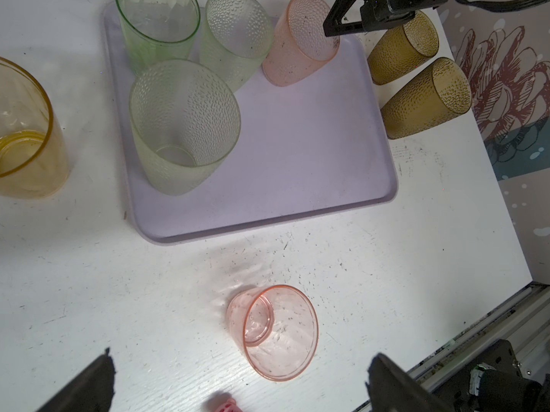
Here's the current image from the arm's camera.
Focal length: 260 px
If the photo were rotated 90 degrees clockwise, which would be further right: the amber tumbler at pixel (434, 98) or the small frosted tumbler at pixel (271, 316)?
the amber tumbler

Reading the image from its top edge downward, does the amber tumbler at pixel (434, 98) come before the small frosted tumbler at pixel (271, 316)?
yes

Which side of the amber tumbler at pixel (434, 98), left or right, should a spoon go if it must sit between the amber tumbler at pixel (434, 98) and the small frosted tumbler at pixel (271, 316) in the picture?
left

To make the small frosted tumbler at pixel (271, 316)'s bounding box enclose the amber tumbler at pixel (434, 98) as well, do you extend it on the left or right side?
right

